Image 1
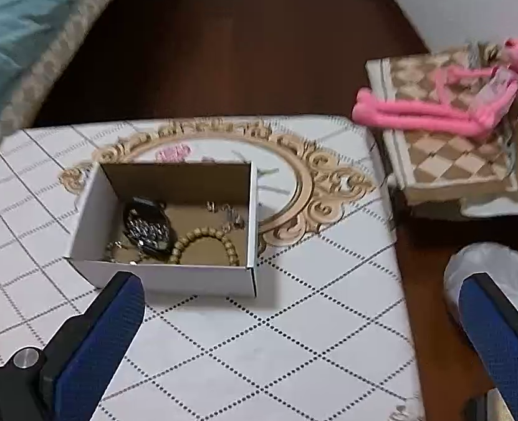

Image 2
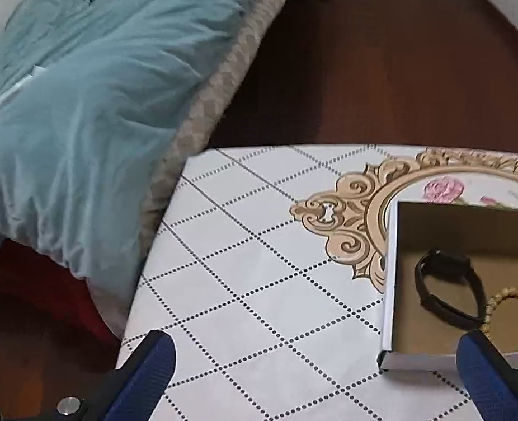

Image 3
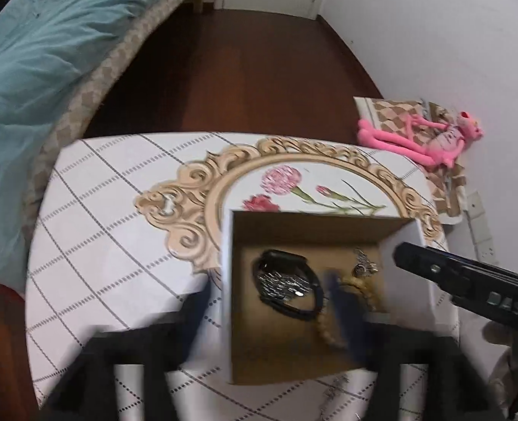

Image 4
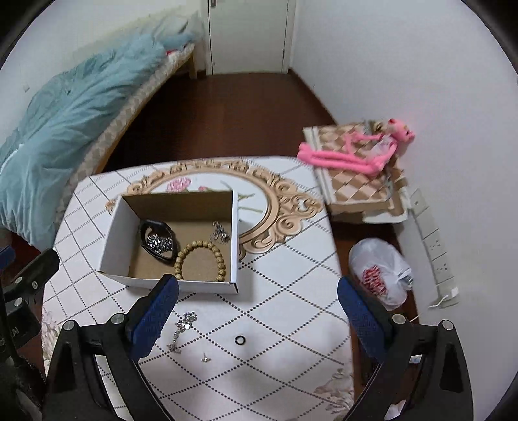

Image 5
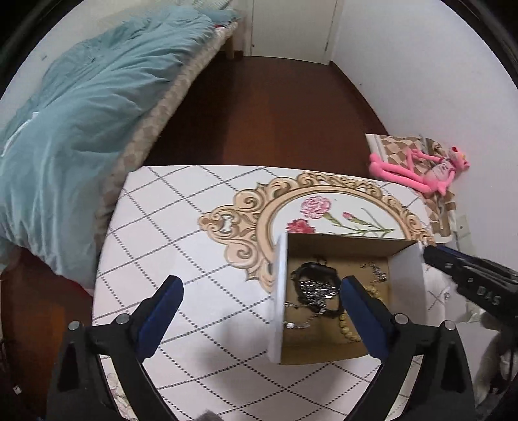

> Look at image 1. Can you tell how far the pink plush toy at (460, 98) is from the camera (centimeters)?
85 centimetres.
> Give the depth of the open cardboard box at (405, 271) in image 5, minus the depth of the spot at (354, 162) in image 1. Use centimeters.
-27 centimetres.
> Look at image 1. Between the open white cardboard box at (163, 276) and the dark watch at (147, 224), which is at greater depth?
The dark watch.
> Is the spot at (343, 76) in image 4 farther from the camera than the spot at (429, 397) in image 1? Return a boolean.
True
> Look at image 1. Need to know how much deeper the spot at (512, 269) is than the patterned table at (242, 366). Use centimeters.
33 centimetres.
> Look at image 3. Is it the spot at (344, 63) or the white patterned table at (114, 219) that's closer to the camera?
The white patterned table at (114, 219).
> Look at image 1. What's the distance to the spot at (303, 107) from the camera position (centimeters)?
119 centimetres.
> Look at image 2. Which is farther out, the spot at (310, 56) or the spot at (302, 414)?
The spot at (310, 56).
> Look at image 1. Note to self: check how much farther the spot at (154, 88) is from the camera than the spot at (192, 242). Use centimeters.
85 centimetres.
